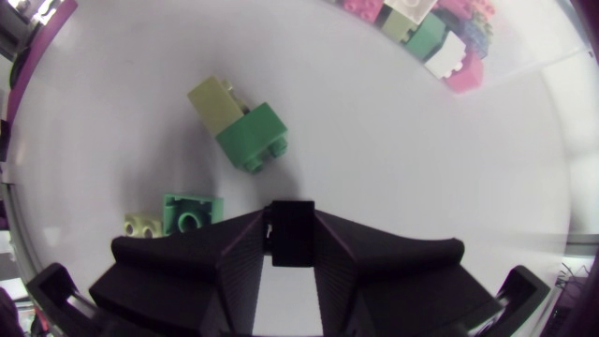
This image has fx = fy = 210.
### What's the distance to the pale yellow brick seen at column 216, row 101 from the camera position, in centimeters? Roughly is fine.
~10 centimeters

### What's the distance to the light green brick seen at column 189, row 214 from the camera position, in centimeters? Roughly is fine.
~10 centimeters

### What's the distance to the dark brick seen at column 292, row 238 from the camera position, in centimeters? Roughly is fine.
~9 centimeters

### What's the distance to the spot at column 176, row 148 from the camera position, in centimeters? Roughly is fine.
~13 centimeters

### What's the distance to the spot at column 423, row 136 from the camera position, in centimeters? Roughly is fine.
~14 centimeters

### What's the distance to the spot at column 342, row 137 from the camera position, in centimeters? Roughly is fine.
~13 centimeters

